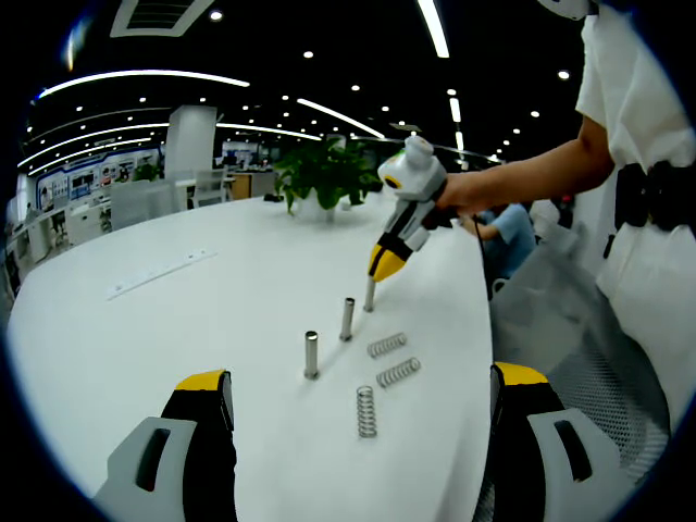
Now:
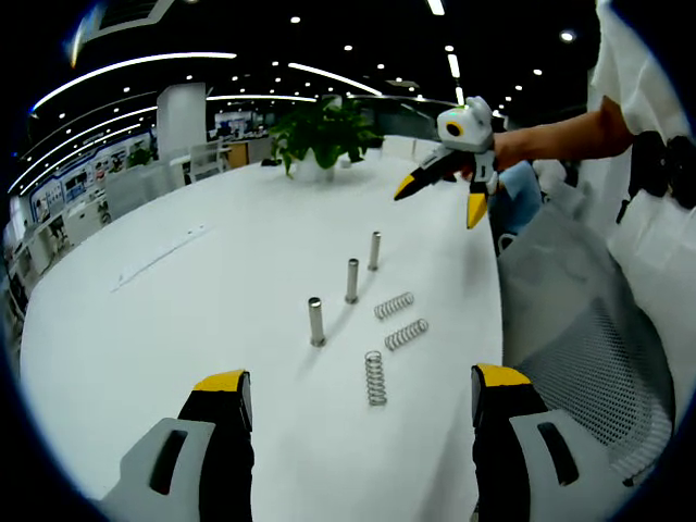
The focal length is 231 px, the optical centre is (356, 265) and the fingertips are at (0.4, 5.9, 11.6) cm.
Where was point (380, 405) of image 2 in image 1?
[370, 437]
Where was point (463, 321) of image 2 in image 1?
[455, 362]
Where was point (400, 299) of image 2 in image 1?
[393, 339]
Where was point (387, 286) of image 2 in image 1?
[381, 326]
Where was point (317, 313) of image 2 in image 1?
[312, 346]
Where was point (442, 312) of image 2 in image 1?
[433, 353]
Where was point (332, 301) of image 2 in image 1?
[327, 337]
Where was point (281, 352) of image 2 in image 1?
[274, 381]
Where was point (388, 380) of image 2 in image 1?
[379, 414]
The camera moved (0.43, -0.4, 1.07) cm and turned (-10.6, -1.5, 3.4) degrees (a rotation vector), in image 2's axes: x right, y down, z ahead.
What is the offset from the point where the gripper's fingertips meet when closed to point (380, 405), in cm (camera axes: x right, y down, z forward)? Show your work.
Match in image 1: (370, 437)
Lens distortion: too large to triangulate
Depth: about 17.4 cm
Right of the camera: about 2.1 cm
Down from the camera: about 12.2 cm
Offset = (right, down, depth) - fingertips = (2.1, 12.2, 17.4) - (0.4, 5.9, 11.6) = (1.7, 6.3, 5.8) cm
Is that point where the fingertips would close? no
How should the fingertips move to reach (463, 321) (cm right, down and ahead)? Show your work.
Match in image 1: (455, 362)
Lens distortion: too large to triangulate
Depth: about 26.1 cm
Right of the camera: about 13.4 cm
Down from the camera: about 7.0 cm
Offset = (right, down, depth) - fingertips = (13.4, 7.0, 26.1) - (0.4, 5.9, 11.6) = (13.0, 1.1, 14.5) cm
Is that point where the fingertips would close? no
